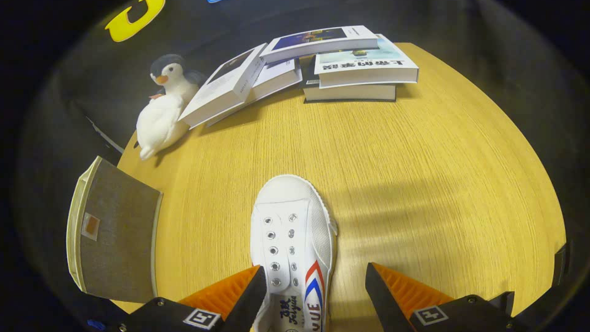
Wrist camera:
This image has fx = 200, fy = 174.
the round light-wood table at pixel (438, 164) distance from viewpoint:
8.6 in
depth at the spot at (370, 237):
7.9 in
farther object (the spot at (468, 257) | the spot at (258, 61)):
The spot at (258, 61)
